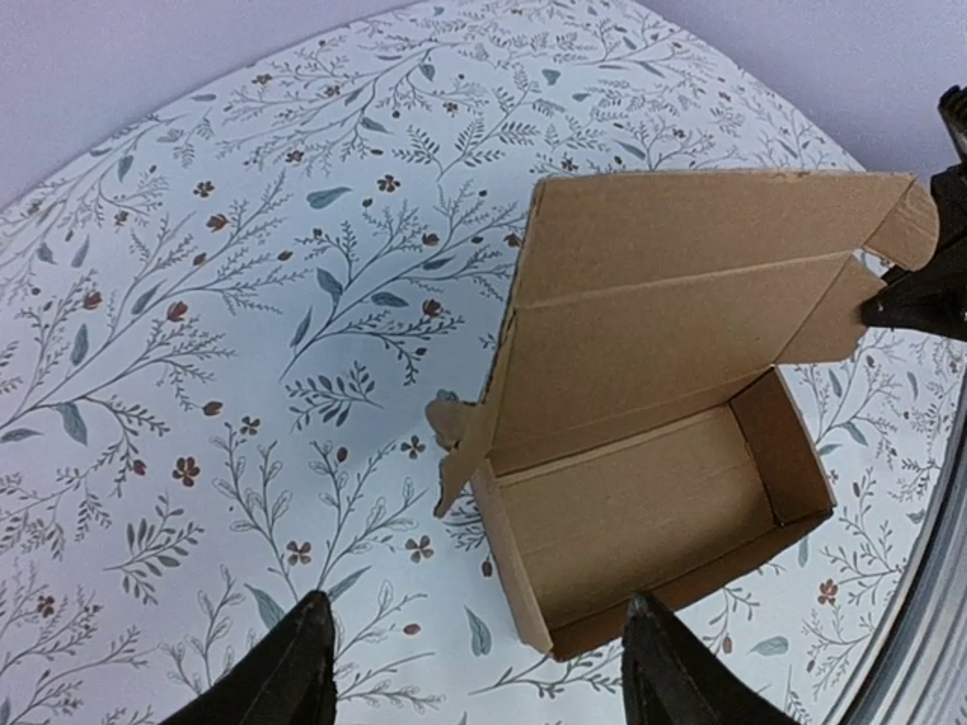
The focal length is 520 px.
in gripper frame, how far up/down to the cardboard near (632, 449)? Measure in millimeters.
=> 79 down
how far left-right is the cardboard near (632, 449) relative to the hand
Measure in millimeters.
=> 86 right
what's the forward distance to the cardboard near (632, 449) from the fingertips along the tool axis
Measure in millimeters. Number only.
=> 169
